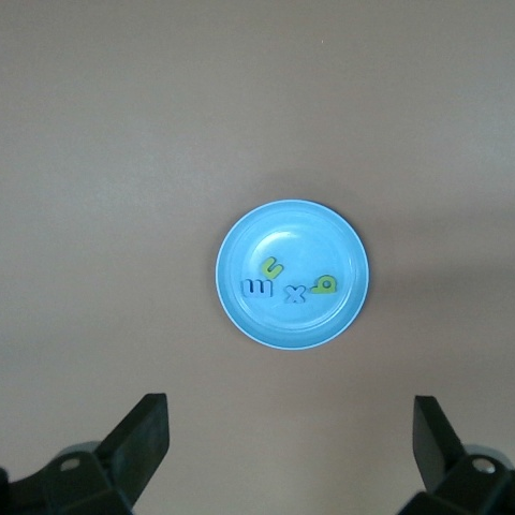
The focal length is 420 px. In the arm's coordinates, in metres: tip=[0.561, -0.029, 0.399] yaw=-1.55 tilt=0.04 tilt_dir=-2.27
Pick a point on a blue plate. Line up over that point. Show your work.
Blue plate: at (293, 262)
Going straight down, the gripper lands at: (299, 273)
Error right in the image ≈ -0.008 m
Error up in the image ≈ 0.016 m
Image right, in the arm's axes = (cos(yaw), sin(yaw)) = (cos(-1.55), sin(-1.55)) = (0.021, -1.000)
Image up, in the arm's axes = (-sin(yaw), cos(yaw)) = (1.000, 0.021)
Move = error right × image right + error up × image up = -0.008 × (0.021, -1.000) + 0.016 × (1.000, 0.021) = (0.016, 0.008) m
New position = tip + move = (0.561, -0.029) + (0.016, 0.008) = (0.577, -0.021) m
Length of the move = √(0.016² + 0.008²) = 0.018 m
Lined up before moving (within 0.02 m)? 0.018 < 0.02, so yes
